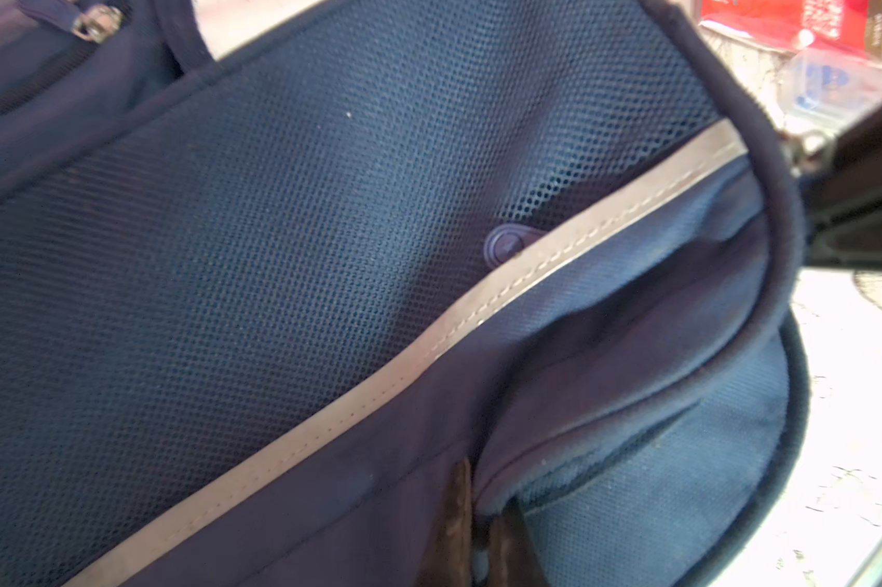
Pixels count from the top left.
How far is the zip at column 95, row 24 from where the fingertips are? 20.6 cm.
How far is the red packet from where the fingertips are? 38.3 cm.
